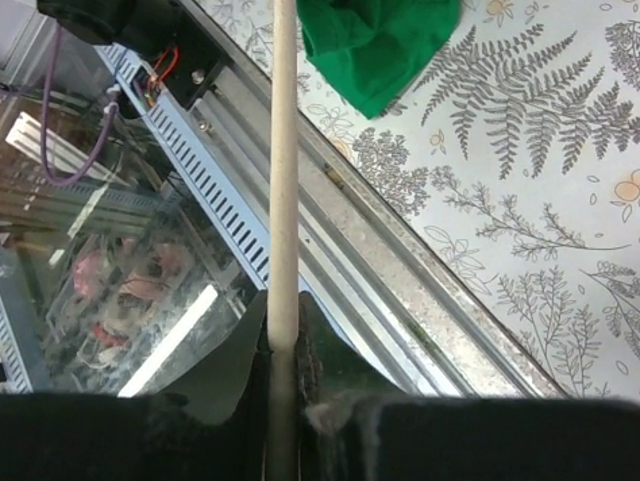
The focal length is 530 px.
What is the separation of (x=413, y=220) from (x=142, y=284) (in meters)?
0.30

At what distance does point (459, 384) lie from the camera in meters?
0.36

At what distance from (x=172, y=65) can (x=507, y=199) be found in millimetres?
362

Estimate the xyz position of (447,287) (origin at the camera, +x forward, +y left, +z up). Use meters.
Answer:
(0.371, -0.087, -0.032)

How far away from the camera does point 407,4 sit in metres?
0.39

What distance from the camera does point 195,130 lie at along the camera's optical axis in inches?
20.55

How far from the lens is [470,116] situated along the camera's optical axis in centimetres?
37.5

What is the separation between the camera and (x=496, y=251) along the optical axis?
1.168 ft

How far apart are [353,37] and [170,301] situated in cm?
30.0

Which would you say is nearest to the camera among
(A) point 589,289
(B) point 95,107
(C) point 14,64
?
(A) point 589,289

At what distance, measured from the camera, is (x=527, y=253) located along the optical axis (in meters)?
0.35

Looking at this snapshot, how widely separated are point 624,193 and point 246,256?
28.9cm

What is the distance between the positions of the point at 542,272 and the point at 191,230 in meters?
0.32

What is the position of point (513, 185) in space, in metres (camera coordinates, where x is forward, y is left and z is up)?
(0.354, -0.127, 0.036)

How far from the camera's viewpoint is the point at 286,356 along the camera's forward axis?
3.77 inches

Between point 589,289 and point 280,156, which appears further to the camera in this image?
point 589,289

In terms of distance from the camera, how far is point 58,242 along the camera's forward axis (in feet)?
2.11

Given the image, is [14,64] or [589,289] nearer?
[589,289]

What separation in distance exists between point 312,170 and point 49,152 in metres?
0.43

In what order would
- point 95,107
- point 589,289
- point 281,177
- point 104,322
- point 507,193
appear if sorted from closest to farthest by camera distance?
point 281,177, point 589,289, point 507,193, point 104,322, point 95,107

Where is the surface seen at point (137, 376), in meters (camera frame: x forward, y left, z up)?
(0.529, 0.186, -0.138)

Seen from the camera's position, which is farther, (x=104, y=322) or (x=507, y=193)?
(x=104, y=322)

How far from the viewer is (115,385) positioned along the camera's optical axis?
1.790ft
